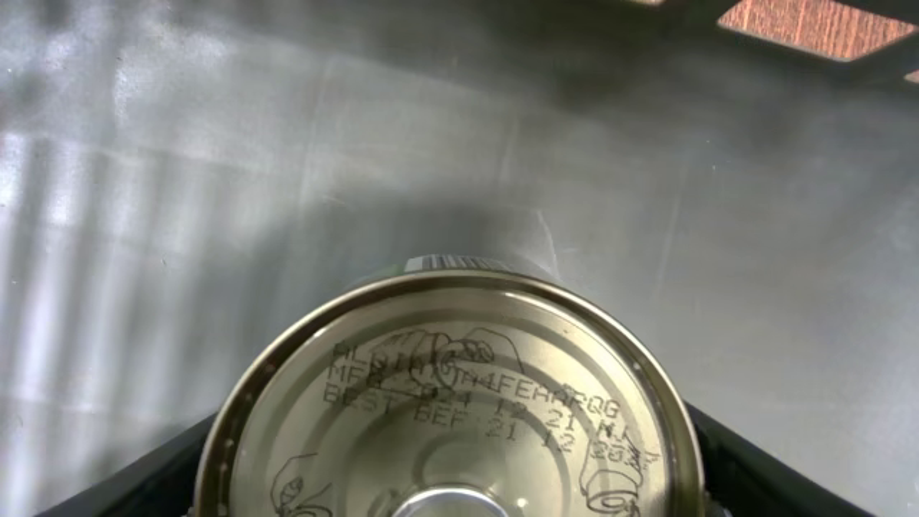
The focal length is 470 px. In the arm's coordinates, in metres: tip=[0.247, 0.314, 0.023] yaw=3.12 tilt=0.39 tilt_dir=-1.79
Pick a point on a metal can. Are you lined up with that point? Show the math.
Metal can: at (453, 402)
Going straight down, the gripper lands at: (455, 424)
Error right in the image ~ -0.002 m
Error up in the image ~ 0.015 m
Image right, in the arm's axes = (cos(yaw), sin(yaw)) = (cos(3.12), sin(3.12)) = (-1.000, 0.022)
Image up, in the arm's axes = (-sin(yaw), cos(yaw)) = (-0.022, -1.000)
Move = error right * image right + error up * image up = -0.002 * (-1.000, 0.022) + 0.015 * (-0.022, -1.000) = (0.002, -0.015) m
Target = tip + move = (0.247, 0.314) + (0.002, -0.015) = (0.249, 0.299) m
Length of the move = sqrt(0.002**2 + (-0.015)**2) = 0.015 m
Lined up (within 0.02 m)? 0.015 < 0.02, so yes
